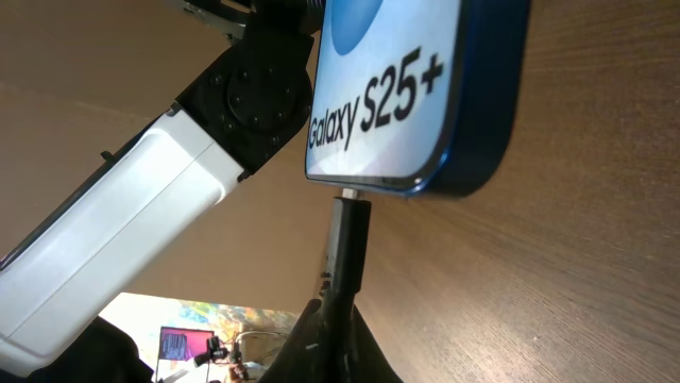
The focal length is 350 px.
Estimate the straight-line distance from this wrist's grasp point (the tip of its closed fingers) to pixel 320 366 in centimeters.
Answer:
2.5

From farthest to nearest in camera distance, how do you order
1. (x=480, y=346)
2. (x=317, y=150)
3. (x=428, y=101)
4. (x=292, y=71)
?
(x=480, y=346)
(x=292, y=71)
(x=317, y=150)
(x=428, y=101)

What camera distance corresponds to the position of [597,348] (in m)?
0.224

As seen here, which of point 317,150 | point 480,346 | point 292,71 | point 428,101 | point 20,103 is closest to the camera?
point 428,101

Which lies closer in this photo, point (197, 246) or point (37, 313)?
point (37, 313)

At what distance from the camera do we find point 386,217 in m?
0.563

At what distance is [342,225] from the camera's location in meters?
0.084

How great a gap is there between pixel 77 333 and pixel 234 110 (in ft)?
0.549

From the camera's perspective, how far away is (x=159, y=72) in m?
0.725

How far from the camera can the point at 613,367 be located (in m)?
0.213

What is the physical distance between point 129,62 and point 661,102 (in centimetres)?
83.3

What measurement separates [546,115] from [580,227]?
103mm

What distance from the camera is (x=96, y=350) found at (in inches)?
10.18

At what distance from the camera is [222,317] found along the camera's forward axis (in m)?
2.448

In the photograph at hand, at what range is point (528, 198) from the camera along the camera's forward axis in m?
0.298

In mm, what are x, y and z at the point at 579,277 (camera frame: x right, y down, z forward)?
(173, 62, 244)

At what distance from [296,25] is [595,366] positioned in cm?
28.5

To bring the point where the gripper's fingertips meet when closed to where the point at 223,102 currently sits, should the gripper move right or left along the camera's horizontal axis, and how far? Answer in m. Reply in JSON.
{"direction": "left", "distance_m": 0.062}

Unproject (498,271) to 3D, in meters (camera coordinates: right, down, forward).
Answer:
(0.149, 0.075, 0.315)

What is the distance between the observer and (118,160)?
0.640 feet

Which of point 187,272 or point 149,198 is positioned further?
point 187,272

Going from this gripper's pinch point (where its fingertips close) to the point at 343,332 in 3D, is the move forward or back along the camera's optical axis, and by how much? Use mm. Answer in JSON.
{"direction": "back", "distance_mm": 22}

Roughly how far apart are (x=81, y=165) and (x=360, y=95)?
850 millimetres

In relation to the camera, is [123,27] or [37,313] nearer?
[37,313]

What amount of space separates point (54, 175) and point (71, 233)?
677mm

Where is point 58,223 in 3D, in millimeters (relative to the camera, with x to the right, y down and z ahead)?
(-158, 19, 194)

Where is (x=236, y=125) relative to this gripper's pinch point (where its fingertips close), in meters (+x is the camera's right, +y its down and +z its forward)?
(-0.056, -0.071, 0.098)
